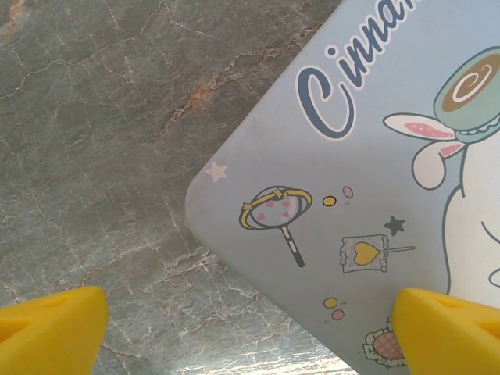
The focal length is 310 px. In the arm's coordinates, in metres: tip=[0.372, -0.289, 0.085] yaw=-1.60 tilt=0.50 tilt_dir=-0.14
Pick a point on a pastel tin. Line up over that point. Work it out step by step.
Pastel tin: at (367, 203)
Where the gripper would land: (243, 259)
Error right in the image ~ 0.035 m
Error up in the image ~ 0.030 m
Image right, in the arm's axes = (cos(yaw), sin(yaw)) = (cos(-1.60), sin(-1.60)) = (-0.029, -1.000)
Image up, in the arm's axes = (-sin(yaw), cos(yaw)) = (1.000, -0.029)
Move = error right * image right + error up * image up = 0.035 * (-0.029, -1.000) + 0.030 * (1.000, -0.029) = (0.029, -0.036) m
Goal = tip + move = (0.372, -0.289) + (0.029, -0.036) = (0.401, -0.325) m
Length of the move = sqrt(0.029**2 + (-0.036)**2) = 0.046 m
Lined up before moving (within 0.02 m)? 0.046 >= 0.02, so no
